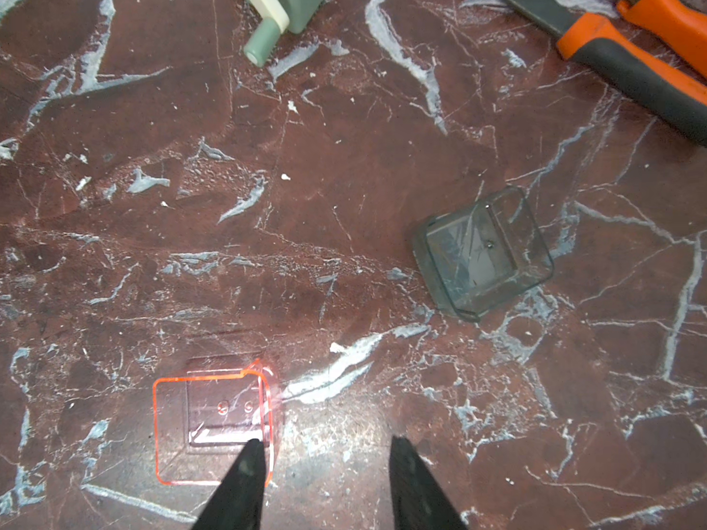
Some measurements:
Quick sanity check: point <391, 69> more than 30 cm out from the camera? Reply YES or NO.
NO
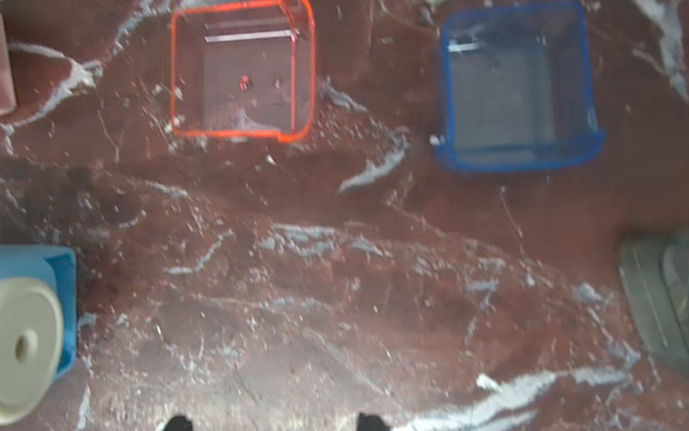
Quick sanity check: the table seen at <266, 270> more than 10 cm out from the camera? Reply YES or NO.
YES
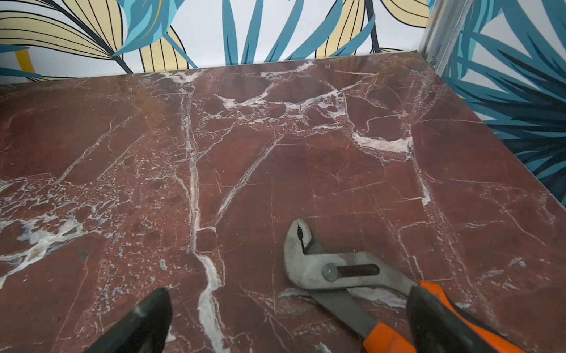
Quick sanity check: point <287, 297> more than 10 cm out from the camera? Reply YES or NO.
YES
